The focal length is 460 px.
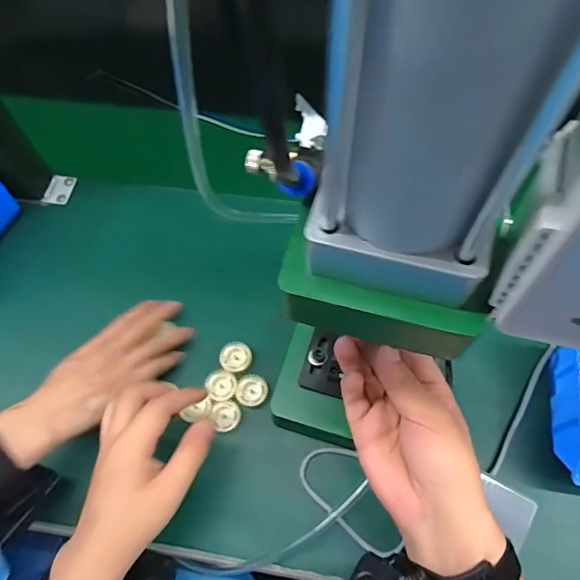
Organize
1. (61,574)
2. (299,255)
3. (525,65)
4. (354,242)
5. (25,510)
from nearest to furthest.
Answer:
(525,65)
(354,242)
(299,255)
(61,574)
(25,510)

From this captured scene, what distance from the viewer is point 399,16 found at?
0.114 m

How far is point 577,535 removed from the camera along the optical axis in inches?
15.08

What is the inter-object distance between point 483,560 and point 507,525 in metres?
0.121

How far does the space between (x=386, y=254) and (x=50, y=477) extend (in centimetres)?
35.5

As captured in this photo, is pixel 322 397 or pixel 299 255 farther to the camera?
pixel 322 397

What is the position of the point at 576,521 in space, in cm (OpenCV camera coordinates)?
(25.3, 20.5, 38.7)

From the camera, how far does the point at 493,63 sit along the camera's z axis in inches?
4.59

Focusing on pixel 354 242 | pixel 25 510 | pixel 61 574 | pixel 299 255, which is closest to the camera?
pixel 354 242

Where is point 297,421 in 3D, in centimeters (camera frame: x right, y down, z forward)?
(0.7, 12.0, 40.9)

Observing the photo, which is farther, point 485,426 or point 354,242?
point 485,426

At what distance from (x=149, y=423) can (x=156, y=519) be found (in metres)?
0.070

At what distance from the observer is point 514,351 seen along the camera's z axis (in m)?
0.458

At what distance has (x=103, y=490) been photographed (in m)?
0.321

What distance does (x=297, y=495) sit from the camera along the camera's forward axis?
42.8cm

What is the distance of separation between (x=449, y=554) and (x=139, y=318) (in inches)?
13.48

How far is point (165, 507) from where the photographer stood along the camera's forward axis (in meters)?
0.332

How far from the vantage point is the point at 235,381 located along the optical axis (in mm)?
455

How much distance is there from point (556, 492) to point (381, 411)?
0.700 ft

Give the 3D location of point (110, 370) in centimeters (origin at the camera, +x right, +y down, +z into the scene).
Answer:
(-16.6, 7.7, 42.6)

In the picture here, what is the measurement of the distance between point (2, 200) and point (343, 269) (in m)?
0.483

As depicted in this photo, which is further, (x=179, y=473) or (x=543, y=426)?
(x=543, y=426)

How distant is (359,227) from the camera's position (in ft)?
0.620
